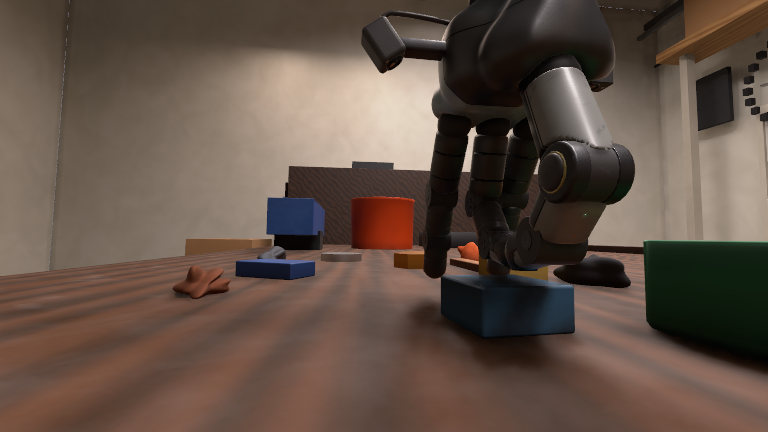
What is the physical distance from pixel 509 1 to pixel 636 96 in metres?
5.73

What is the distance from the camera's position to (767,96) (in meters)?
3.40

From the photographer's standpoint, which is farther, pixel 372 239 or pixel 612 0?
pixel 612 0

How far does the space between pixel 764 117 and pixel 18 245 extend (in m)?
7.51

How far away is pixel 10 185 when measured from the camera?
3.24 m

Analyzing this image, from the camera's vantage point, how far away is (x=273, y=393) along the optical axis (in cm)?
11.6

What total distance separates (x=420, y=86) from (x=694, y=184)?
3214 mm

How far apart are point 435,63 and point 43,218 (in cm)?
482.0

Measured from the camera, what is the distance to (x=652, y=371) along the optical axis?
0.14 metres

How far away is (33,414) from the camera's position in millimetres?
100

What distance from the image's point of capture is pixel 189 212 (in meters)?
3.86

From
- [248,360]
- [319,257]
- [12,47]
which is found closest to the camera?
[248,360]

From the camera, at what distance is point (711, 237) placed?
3.90m

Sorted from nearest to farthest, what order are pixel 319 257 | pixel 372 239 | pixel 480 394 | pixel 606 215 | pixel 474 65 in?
1. pixel 480 394
2. pixel 474 65
3. pixel 319 257
4. pixel 372 239
5. pixel 606 215

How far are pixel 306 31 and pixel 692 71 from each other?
442.2 cm

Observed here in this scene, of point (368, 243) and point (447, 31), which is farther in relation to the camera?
point (368, 243)

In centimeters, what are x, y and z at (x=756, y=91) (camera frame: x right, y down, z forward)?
(390.2, -130.4, 349.3)

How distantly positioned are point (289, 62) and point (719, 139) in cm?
512.6

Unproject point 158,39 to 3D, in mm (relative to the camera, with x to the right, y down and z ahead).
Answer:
(-2672, -2091, 3951)

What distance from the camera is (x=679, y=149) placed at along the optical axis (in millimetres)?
4301

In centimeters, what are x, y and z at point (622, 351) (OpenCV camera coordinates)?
(11.7, 6.7, 16.4)

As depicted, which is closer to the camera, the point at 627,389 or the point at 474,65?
the point at 627,389

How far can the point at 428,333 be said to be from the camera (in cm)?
19.1
